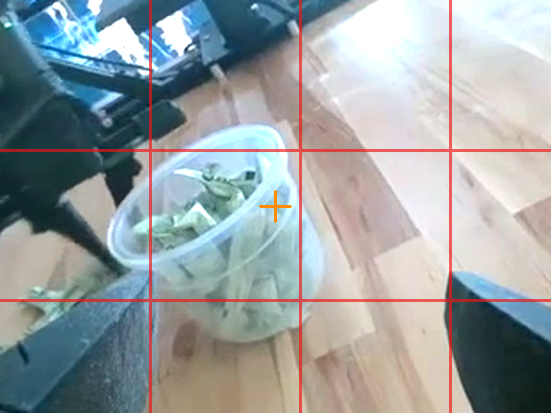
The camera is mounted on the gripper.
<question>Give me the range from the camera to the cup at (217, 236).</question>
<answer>Close to 258 mm.</answer>
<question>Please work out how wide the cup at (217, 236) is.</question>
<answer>Maybe 86 mm.</answer>
